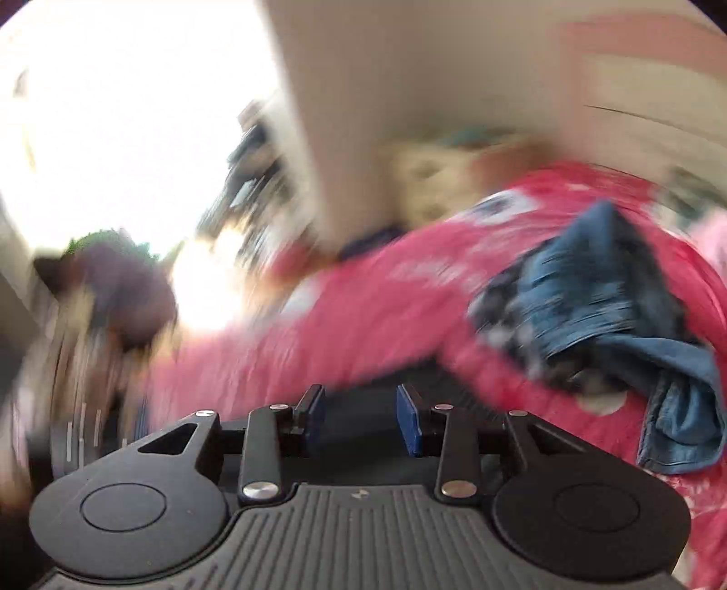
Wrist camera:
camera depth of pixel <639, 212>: 0.58 m.
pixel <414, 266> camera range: 0.67 m.
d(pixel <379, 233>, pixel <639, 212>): 1.24 m.
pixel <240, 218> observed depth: 1.89 m.
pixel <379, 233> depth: 1.67 m.
